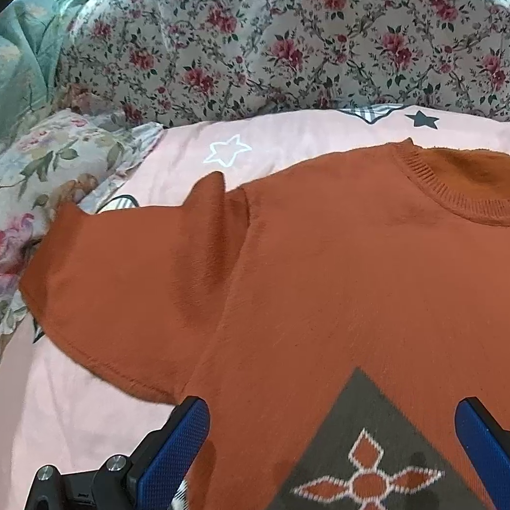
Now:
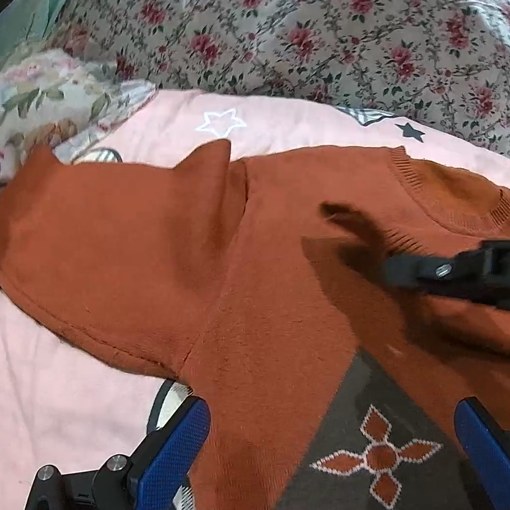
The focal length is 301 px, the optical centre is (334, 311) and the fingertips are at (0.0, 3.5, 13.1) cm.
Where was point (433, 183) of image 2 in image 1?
[447, 171]
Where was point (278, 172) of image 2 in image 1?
[278, 191]
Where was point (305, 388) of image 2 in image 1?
[295, 411]
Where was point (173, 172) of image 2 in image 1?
[181, 210]
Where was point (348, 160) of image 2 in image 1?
[352, 164]
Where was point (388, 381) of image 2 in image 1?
[384, 403]
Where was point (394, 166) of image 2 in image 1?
[401, 162]
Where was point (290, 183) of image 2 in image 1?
[291, 201]
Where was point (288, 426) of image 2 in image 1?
[276, 446]
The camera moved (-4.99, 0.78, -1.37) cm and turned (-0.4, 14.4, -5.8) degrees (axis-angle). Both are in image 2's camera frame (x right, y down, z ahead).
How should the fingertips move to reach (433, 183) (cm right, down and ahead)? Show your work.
Match in image 1: (447, 171)
Lens distortion: too large to triangulate
Depth ≈ 29.8 cm
Right of the camera ≈ 11.0 cm
Down from the camera ≈ -14.1 cm
Offset = (right, down, depth) − fingertips = (11.0, -14.1, 29.8) − (0.0, 3.5, 13.1) = (11.0, -17.6, 16.7) cm
Between the fingers? no
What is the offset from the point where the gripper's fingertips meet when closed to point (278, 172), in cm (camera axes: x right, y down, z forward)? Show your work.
Match in image 1: (278, 191)
Lens distortion: noticeable, but triangulation still works here
With the camera's turn undone = (278, 191) rotated by (0.4, -14.4, 5.8) degrees = (208, 170)
Shift in x = 208 − 278 = -70 px
Pixels from centre = 208 − 334 = -126 px
Depth = (focal length × move right − pixels from centre × move ahead) ÷ shift = (301 × (-4.99) − (-126) × (-1.37)) ÷ (-70) = (-1501.99 − 172.62) ÷ (-70) = -1674.61 ÷ (-70) = 23.9 cm
Right of the camera ≈ -4.9 cm
Down from the camera ≈ -12.1 cm
Offset = (right, down, depth) − fingertips = (-4.9, -12.1, 23.9) − (0.0, 3.5, 13.1) = (-4.9, -15.6, 10.8) cm
Between the fingers? no
